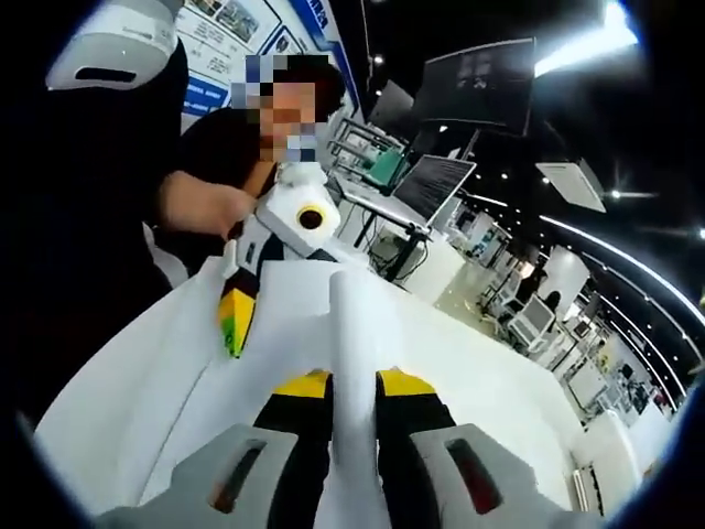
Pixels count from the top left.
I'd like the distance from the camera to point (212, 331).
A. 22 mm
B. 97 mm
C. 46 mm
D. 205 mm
D
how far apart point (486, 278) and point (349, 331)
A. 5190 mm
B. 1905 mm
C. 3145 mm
A
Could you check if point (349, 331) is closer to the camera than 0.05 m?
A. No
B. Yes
A
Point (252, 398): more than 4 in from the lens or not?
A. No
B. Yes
B
